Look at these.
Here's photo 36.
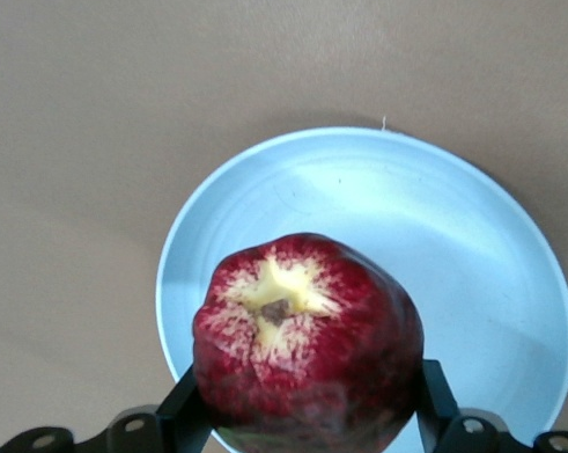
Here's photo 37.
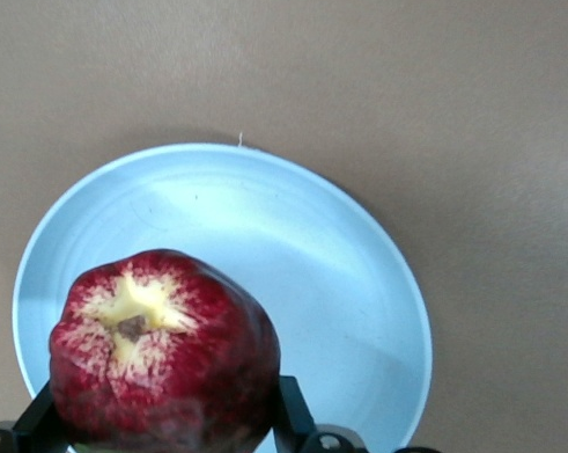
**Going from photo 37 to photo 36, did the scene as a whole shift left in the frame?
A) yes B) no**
B)

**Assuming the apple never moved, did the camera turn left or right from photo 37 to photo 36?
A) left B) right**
A)

